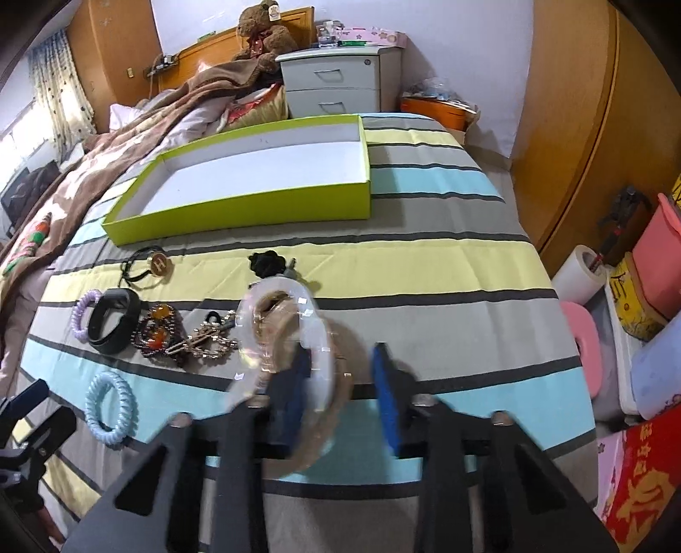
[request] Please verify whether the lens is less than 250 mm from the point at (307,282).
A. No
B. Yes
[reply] B.
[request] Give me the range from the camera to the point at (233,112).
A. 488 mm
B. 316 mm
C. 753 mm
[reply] C.
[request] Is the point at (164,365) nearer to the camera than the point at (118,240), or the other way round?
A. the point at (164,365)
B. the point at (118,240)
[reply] A.
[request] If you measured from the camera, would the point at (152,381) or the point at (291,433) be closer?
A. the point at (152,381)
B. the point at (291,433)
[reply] B.
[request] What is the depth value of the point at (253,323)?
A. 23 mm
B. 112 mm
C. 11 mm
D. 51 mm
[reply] B.
